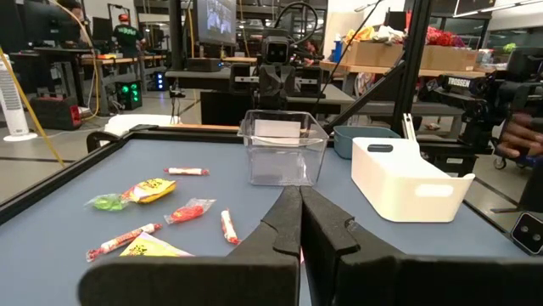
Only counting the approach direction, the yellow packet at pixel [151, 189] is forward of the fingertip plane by 12 inches.
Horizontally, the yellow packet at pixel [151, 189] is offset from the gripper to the left.
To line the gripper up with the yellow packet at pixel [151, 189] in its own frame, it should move 8 inches to the left and 6 inches down.
